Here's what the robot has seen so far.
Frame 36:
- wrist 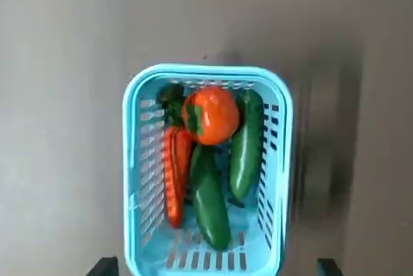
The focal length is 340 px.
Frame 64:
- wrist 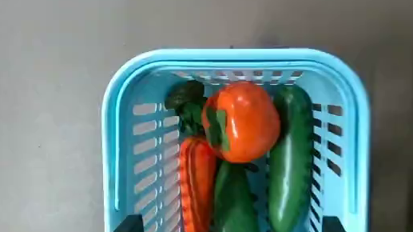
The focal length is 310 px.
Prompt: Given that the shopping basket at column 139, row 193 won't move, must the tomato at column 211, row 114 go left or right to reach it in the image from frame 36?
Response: left

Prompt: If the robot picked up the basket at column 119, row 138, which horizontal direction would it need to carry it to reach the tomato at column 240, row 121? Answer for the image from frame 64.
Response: right

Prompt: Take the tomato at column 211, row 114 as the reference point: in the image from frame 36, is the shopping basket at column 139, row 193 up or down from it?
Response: down

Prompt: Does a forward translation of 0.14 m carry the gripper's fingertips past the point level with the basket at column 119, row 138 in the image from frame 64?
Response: yes

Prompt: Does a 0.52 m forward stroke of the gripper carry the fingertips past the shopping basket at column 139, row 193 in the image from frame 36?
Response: yes

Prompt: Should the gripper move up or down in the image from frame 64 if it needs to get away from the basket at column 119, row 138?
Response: down

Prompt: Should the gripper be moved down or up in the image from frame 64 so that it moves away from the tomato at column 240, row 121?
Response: down

